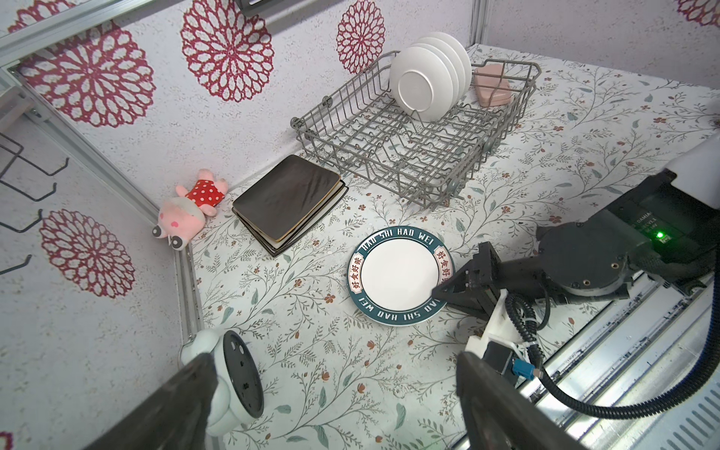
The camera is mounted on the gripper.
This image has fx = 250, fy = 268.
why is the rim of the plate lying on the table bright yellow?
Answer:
it isn't, the rim is dark teal
Tell me how far into the scene point (509, 122) sits, measured from the camera. Roughly is fine.
Answer:
60 cm
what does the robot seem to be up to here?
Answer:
probably picking up a plate to put away
Depth check: is the dish rack at (389, 156) in front of point (306, 419) from the camera's point of view?
Answer:
no
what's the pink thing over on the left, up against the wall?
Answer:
a plush toy, looks like a pig
depth from camera for point (605, 30)
Roughly is fine.
Answer:
65 cm
Camera distance of the white alarm clock at (233, 374)? Roughly is fine.
Answer:
32 cm
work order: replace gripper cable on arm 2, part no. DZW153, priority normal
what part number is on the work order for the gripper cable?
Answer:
the part number is DZW153.
